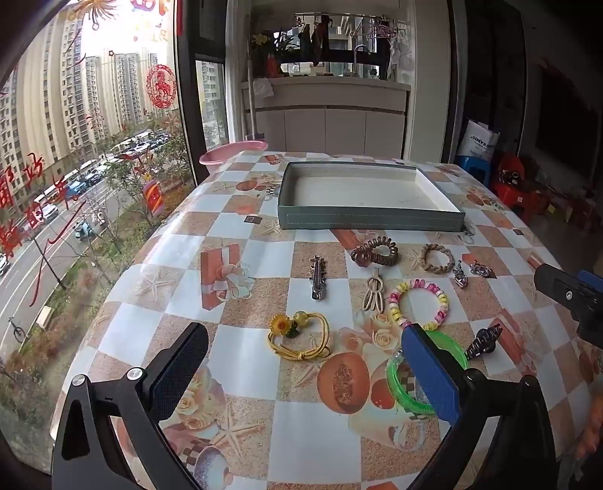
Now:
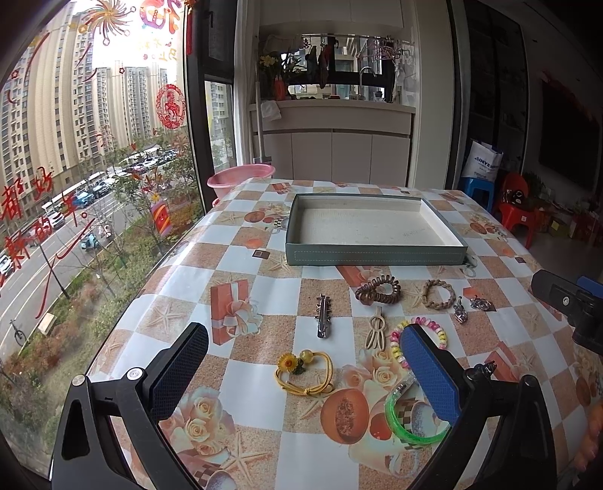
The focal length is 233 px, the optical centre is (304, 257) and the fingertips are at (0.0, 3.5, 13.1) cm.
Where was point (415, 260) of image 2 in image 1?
[412, 225]
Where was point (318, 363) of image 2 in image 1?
[313, 325]
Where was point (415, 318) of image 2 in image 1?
[414, 280]
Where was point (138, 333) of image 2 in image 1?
[126, 303]
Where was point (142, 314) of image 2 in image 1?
[130, 284]
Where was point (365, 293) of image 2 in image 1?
[361, 254]
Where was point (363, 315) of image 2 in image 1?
[360, 277]
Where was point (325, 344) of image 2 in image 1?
[320, 306]
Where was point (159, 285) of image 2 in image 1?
[148, 255]
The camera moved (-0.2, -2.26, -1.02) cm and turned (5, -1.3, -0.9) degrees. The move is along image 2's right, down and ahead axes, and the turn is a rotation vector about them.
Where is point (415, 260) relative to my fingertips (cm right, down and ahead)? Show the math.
Same point in image 1: (412, 225)
Lens distortion: too large to triangulate
Estimated depth ~ 32.2 cm
Right of the camera ~ 16.7 cm
Down from the camera ~ 0.4 cm
From the fingertips = (right, down, depth) - fingertips = (16.7, 0.4, 32.2) - (0.0, 3.5, 13.1) = (16.7, -3.1, 19.1) cm
Is that point where the fingertips would close? no
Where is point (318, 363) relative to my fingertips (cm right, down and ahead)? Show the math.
Same point in image 1: (313, 325)
Lens distortion: too large to triangulate
Estimated depth ~ 20.9 cm
Right of the camera ~ 1.4 cm
Down from the camera ~ 10.2 cm
From the fingertips = (right, down, depth) - fingertips = (1.4, 10.2, 20.9) - (0.0, 3.5, 13.1) = (1.4, 6.7, 7.8) cm
Is that point where the fingertips would close? no
